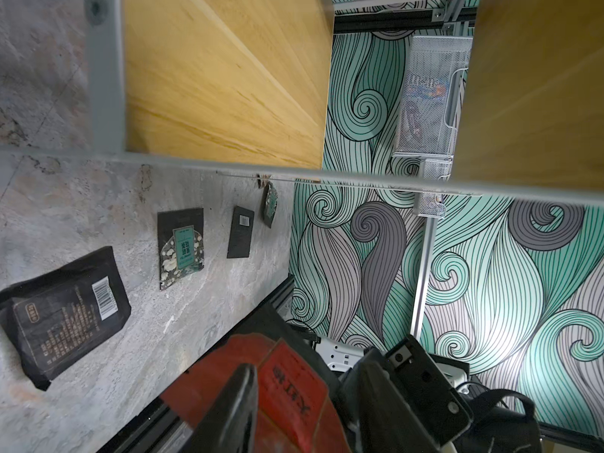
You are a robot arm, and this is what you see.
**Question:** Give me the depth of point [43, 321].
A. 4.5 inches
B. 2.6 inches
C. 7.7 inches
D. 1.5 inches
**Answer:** C

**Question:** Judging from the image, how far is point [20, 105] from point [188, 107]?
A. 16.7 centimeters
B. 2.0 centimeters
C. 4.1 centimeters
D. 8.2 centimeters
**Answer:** A

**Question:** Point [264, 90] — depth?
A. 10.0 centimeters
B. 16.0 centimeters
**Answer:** B

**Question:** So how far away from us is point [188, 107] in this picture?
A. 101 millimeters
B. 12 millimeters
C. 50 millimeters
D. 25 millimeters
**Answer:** A

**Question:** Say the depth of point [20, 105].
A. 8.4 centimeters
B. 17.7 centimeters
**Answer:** B

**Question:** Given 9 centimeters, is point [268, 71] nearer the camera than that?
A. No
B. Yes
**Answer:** A

